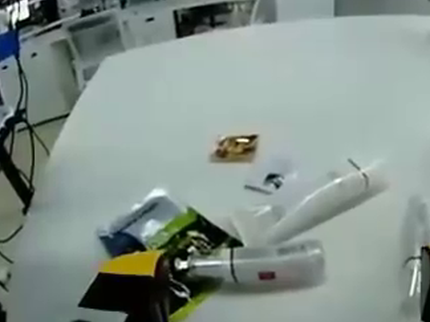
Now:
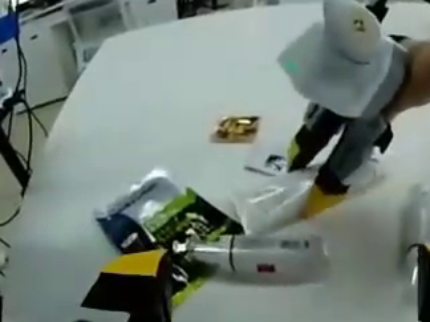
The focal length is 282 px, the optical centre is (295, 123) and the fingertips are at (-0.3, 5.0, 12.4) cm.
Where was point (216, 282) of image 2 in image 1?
[219, 296]
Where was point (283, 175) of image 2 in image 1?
[281, 192]
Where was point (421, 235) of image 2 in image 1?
[418, 246]
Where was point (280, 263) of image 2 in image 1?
[281, 269]
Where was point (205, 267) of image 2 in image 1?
[206, 282]
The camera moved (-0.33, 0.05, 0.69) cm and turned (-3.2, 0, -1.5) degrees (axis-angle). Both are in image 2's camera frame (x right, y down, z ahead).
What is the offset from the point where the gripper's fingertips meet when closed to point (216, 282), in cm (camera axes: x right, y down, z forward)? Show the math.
Same point in image 1: (219, 296)
Lens distortion: too large to triangulate
Estimated depth ≈ 21.9 cm
Right of the camera ≈ -7.1 cm
Down from the camera ≈ 14.5 cm
From the fingertips = (right, down, depth) - fingertips = (-7.1, 14.5, 21.9) - (-0.3, 5.0, 12.4) = (-6.8, 9.5, 9.5) cm
Between the fingers? no
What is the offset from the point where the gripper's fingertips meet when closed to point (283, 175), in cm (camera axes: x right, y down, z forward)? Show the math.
Same point in image 1: (281, 192)
Lens distortion: small
Corrected for the turn = (281, 192) rotated by (3.2, 0, 1.5) degrees = (280, 175)
Disparity in x = 280 - 283 = -3 px, too small to triangulate
Estimated depth ≈ 32.6 cm
Right of the camera = (x - centre x) * depth / focal length = (283 - 295) * 32.6 / 282 = -1.4 cm
Down from the camera = (y - centre y) * depth / focal length = (175 - 123) * 32.6 / 282 = 6.0 cm
From the fingertips = (right, down, depth) - fingertips = (-1.4, 6.0, 32.6) - (-0.3, 5.0, 12.4) = (-1.1, 1.0, 20.2) cm
Between the fingers? no
